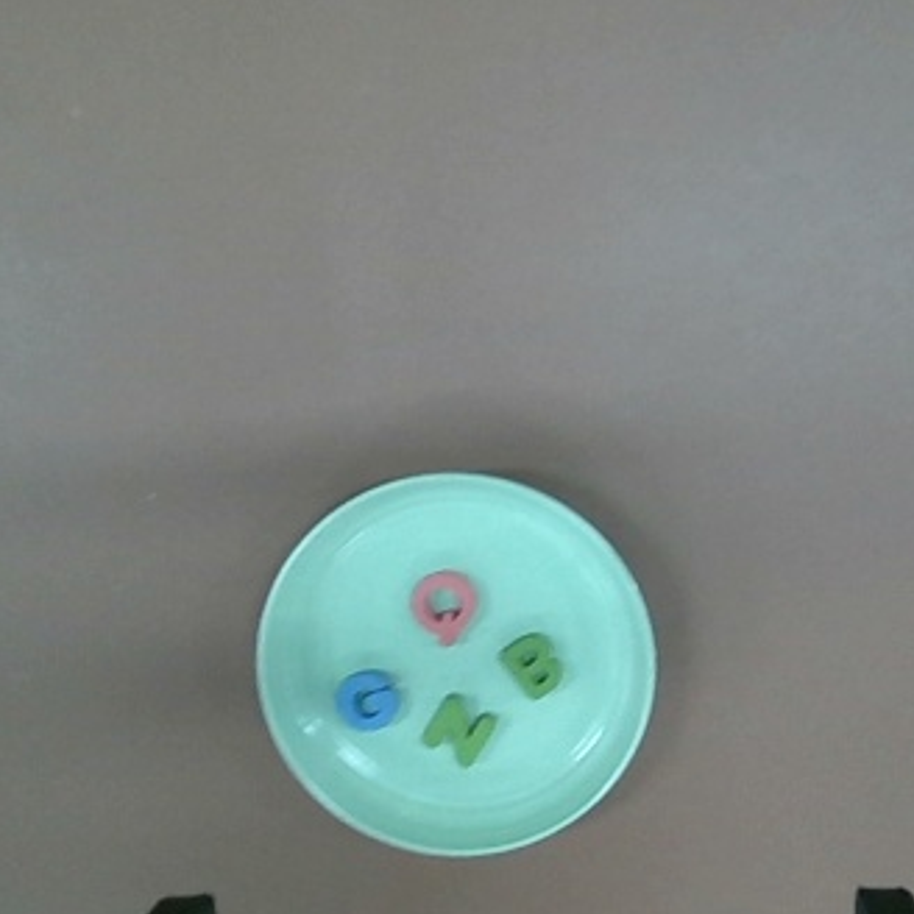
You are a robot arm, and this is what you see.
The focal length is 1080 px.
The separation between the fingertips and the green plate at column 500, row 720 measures 408mm.
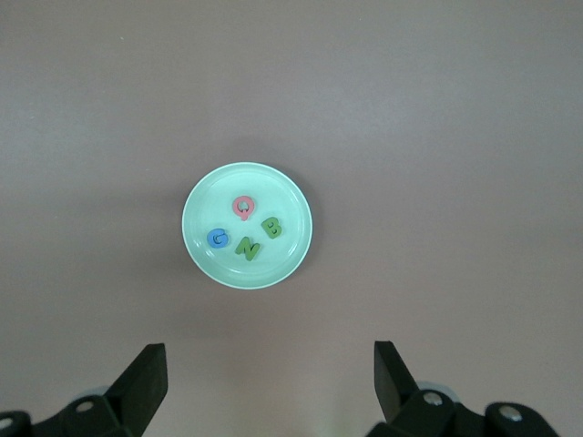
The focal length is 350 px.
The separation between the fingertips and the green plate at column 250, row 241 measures 403mm.
